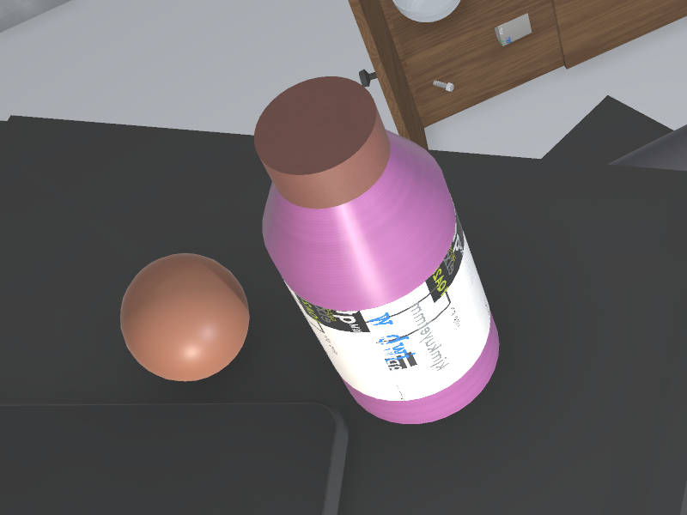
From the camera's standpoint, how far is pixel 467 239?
14.86 inches

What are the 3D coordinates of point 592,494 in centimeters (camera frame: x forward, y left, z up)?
(31.8, -6.7, -6.4)

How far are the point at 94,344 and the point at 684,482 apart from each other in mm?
196

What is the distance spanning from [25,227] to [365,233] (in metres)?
0.200

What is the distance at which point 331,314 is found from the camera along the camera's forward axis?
30.0 cm

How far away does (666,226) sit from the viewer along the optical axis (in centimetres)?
35.9

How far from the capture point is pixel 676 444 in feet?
1.045

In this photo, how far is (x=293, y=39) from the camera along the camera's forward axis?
253.8 cm

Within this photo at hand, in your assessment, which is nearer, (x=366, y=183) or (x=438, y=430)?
(x=366, y=183)

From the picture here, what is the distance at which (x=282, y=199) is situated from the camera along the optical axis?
285mm

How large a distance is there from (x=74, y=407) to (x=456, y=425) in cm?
12.3

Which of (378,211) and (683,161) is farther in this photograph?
(683,161)

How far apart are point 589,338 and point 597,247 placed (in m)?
0.032

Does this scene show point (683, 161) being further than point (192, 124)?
No

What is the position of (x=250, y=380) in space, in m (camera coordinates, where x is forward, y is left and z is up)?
(0.370, 0.029, -0.039)

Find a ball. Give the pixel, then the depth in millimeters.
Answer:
[185, 317], 346 millimeters

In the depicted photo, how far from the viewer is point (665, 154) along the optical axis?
0.621 m

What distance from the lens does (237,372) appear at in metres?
0.373
